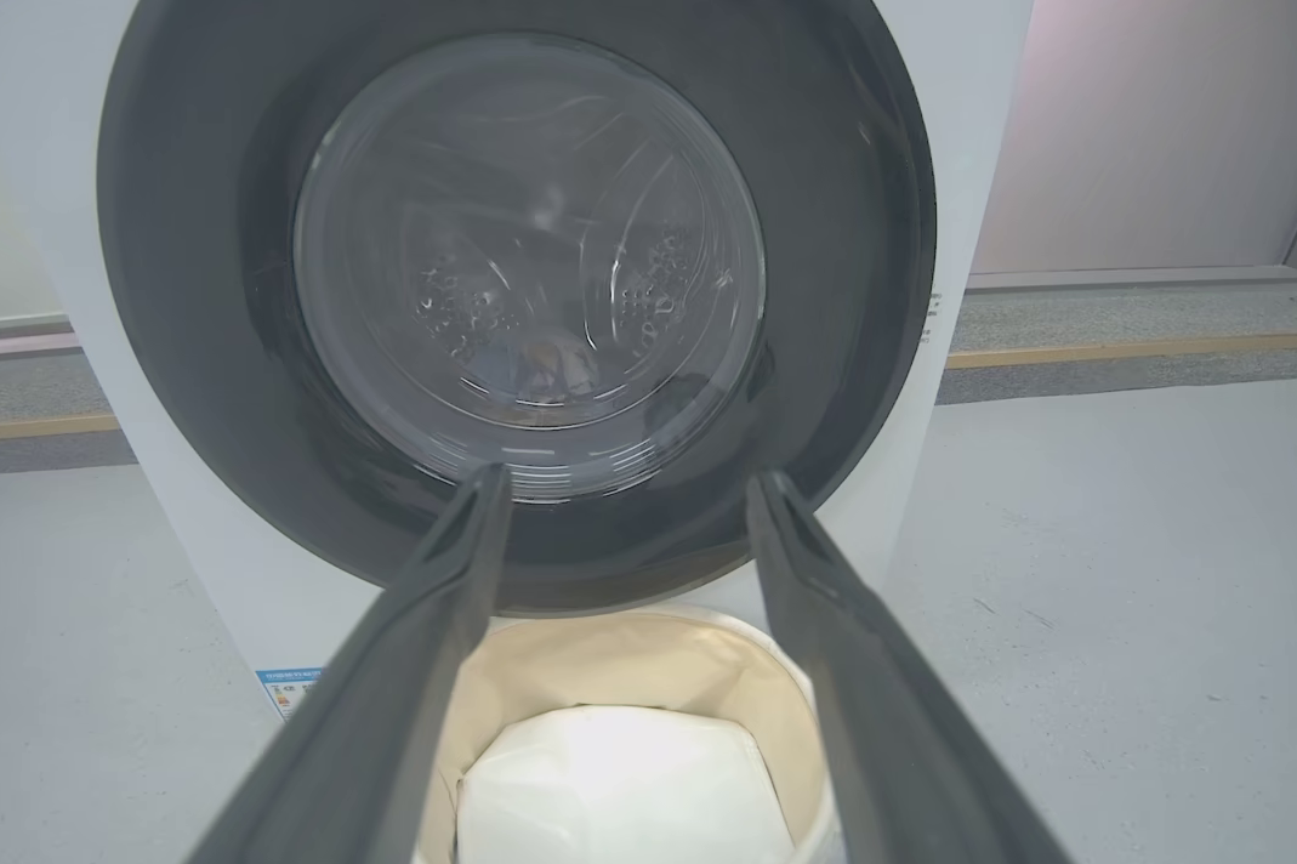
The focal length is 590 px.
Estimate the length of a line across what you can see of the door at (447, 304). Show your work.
Real size ≈ 44.9 cm
Opposite edges: (118, 304), (926, 304)
Apparent size = 926 − 118 = 808 px
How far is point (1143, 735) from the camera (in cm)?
60.1
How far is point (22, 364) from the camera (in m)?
1.196
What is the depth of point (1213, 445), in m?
1.054
